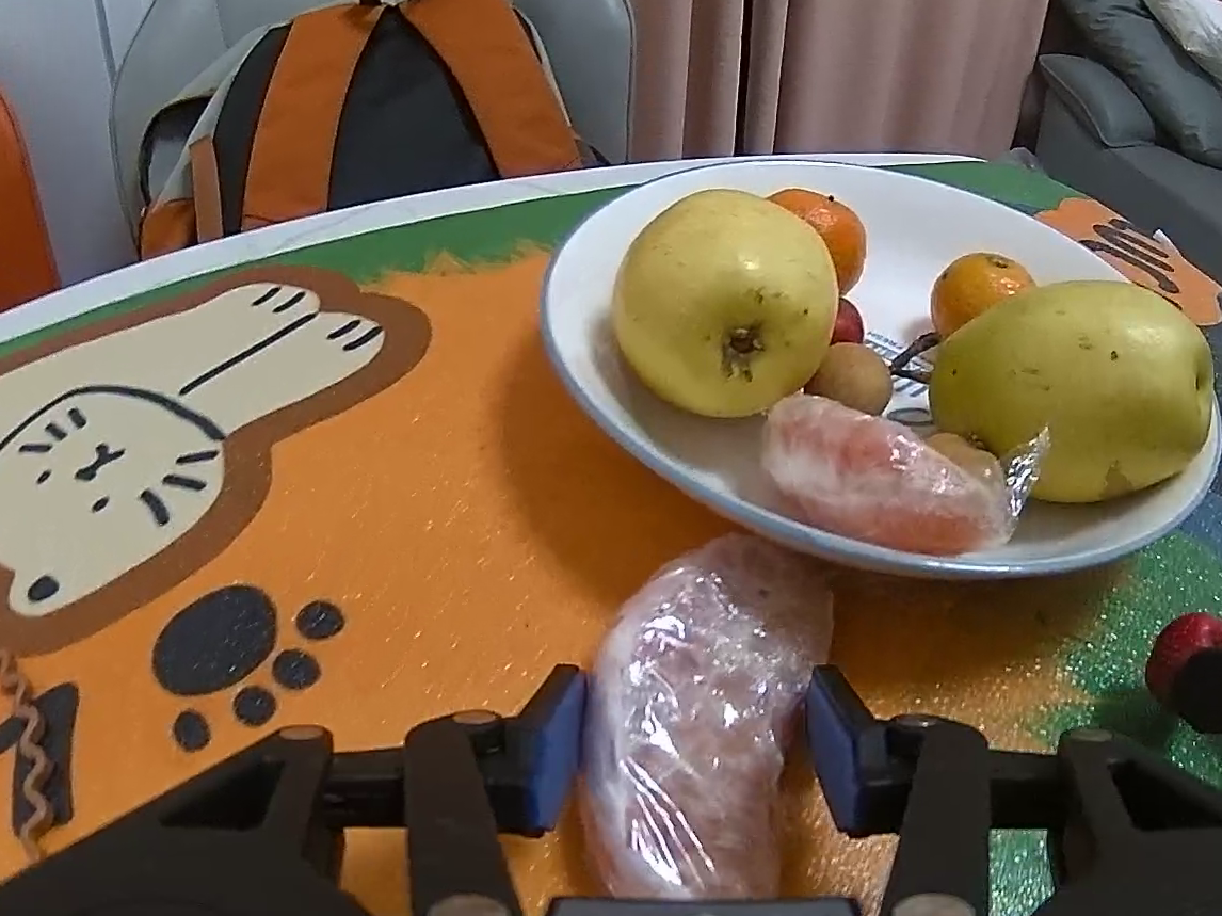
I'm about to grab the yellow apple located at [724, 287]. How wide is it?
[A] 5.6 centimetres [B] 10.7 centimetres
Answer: [A] 5.6 centimetres
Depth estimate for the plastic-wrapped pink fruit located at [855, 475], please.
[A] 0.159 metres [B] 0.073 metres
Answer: [A] 0.159 metres
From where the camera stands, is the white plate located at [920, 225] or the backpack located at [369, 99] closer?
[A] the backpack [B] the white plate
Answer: [B] the white plate
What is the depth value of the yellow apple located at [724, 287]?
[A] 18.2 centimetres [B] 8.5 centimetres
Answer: [A] 18.2 centimetres
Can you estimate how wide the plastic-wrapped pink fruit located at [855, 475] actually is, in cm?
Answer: 2.4 centimetres
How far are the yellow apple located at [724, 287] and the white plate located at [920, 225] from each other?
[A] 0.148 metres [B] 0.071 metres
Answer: [A] 0.148 metres
